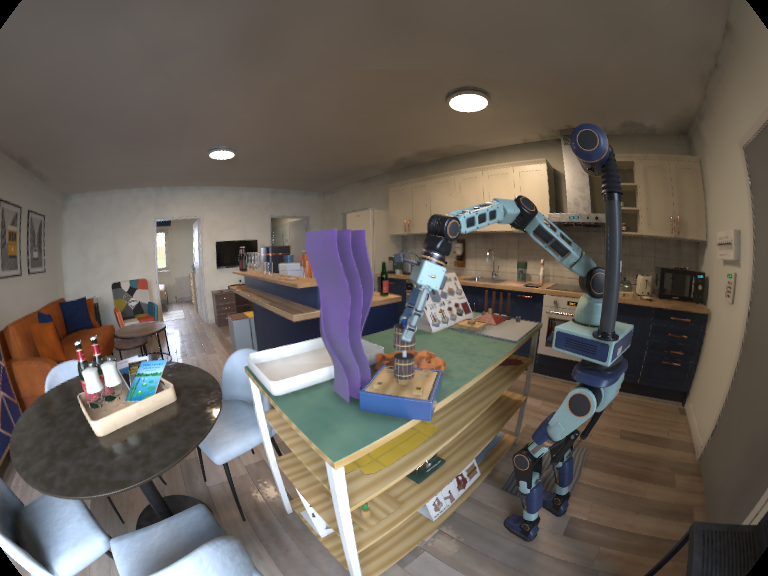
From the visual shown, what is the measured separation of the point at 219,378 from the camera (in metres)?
2.49

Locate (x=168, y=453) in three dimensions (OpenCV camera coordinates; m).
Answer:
(-0.606, 0.465, 0.519)

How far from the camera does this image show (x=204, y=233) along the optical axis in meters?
4.36

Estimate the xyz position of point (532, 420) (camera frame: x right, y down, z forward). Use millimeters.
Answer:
(1144, 1021, 1772)

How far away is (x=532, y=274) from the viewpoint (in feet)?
9.72

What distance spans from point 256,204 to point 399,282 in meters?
3.40

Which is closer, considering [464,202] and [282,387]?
[282,387]

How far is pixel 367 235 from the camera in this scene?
4.00 meters

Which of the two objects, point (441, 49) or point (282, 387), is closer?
point (282, 387)

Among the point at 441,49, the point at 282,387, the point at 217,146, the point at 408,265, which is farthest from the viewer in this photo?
the point at 408,265

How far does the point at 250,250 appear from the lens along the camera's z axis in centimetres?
497.4

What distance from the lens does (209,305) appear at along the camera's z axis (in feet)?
14.94

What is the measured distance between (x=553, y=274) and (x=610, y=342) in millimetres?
2537

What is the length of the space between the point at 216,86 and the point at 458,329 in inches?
94.38

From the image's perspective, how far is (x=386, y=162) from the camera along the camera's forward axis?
3940 mm

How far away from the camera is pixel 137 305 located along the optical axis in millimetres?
3275

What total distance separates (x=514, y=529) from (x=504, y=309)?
7.073 feet

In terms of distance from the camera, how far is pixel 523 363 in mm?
1396

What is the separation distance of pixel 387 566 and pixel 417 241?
13.012ft

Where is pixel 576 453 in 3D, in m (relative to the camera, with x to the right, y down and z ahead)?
(1.257, 1.081, 1.290)

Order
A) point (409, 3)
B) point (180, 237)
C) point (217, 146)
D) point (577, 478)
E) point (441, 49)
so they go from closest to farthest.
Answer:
point (409, 3) → point (577, 478) → point (441, 49) → point (217, 146) → point (180, 237)

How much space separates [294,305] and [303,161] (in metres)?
2.77

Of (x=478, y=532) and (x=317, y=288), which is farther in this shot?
(x=317, y=288)
